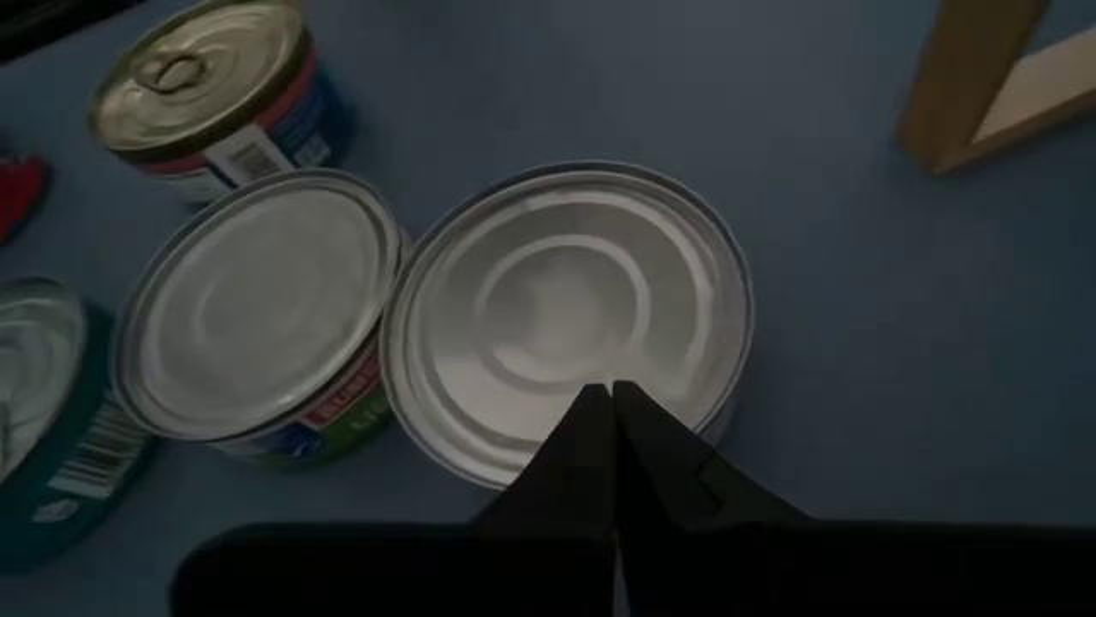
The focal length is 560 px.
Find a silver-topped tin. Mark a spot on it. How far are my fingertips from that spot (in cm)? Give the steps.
Where the fingertips would meet: pixel (606, 407), depth ≈ 10.9 cm
Silver-topped tin: pixel (565, 309), depth ≈ 13.5 cm
Forward = object depth − fingertip depth = 13.5 − 10.9 = 2.6 cm
Right of the fingertips ≈ -0.7 cm
Down from the fingertips ≈ -1.9 cm
Distance = √(forward² + right² + down²) = √(2.6² + (-0.7)² + (-1.9)²) = 3.3 cm
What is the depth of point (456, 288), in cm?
14.0
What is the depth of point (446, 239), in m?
0.141
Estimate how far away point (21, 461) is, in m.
0.139
